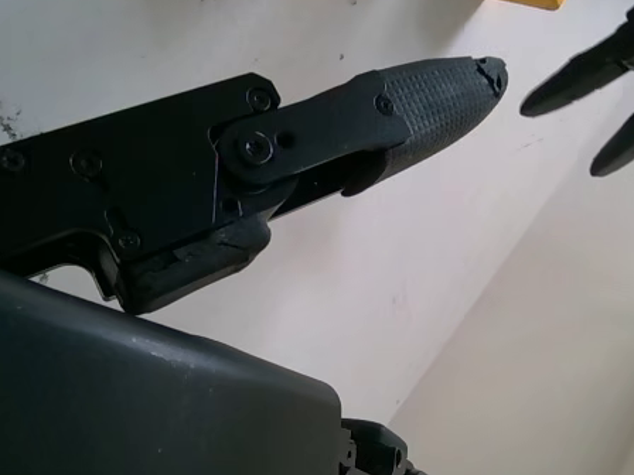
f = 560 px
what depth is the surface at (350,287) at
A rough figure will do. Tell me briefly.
Looking through the camera, the surface at (350,287) is about 39 cm away.

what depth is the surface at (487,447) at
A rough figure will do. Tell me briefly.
Looking through the camera, the surface at (487,447) is about 80 cm away.

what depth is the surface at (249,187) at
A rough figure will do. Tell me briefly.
Looking through the camera, the surface at (249,187) is about 9 cm away.

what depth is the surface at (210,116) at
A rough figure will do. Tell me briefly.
Looking through the camera, the surface at (210,116) is about 9 cm away.

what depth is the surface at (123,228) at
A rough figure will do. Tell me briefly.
Looking through the camera, the surface at (123,228) is about 8 cm away.

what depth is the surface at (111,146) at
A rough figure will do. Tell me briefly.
Looking through the camera, the surface at (111,146) is about 8 cm away.

